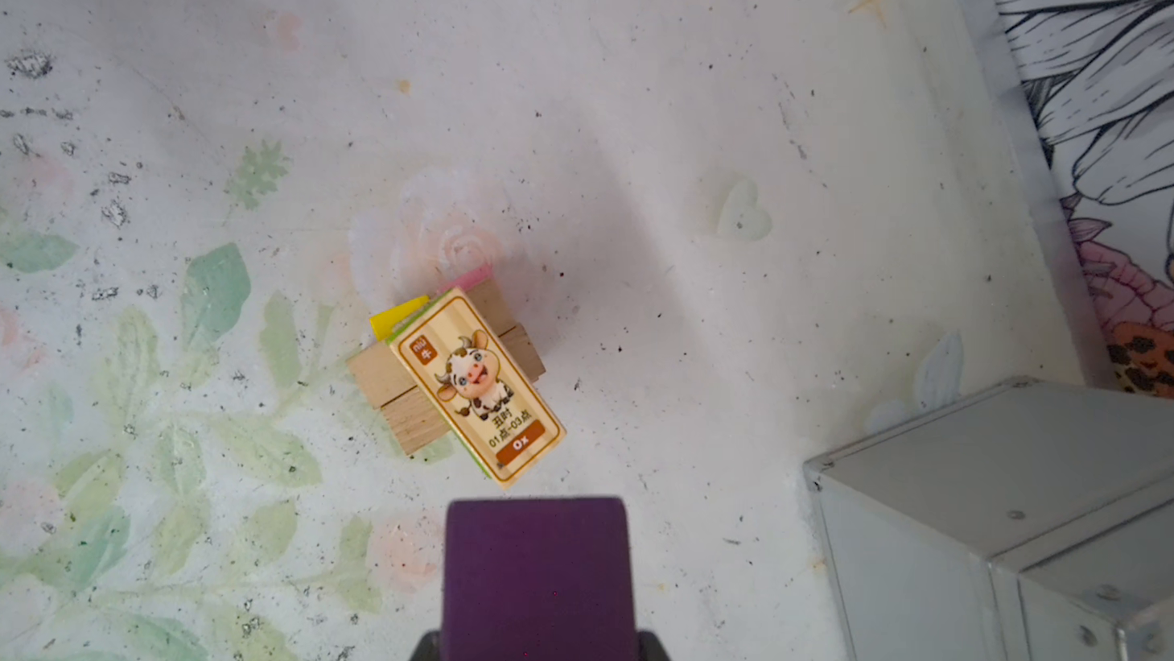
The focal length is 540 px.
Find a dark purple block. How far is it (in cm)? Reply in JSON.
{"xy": [541, 655], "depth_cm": 8.0}
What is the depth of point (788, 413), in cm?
32.6
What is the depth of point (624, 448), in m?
0.31
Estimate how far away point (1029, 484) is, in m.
0.25
